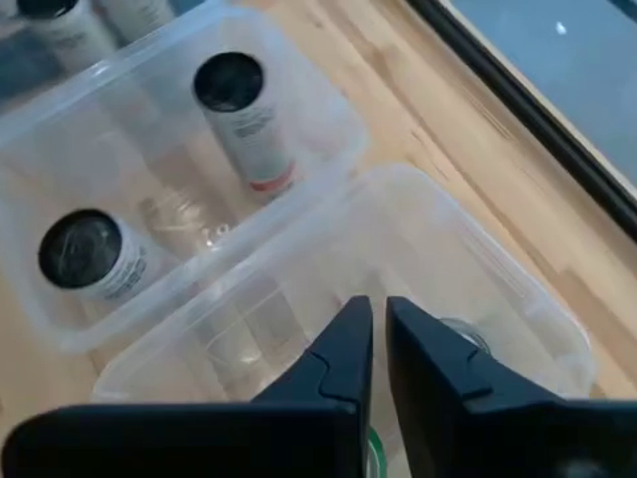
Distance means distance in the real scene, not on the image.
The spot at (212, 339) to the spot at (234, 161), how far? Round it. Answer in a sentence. That's roughly 17 centimeters.
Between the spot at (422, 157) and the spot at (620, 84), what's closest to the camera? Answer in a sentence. The nearer one is the spot at (422, 157).
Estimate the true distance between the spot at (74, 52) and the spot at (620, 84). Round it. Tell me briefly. About 176 centimeters apart.
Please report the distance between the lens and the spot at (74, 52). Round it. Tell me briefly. 39 centimeters.
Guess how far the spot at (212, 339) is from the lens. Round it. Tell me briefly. 41 centimeters, roughly.
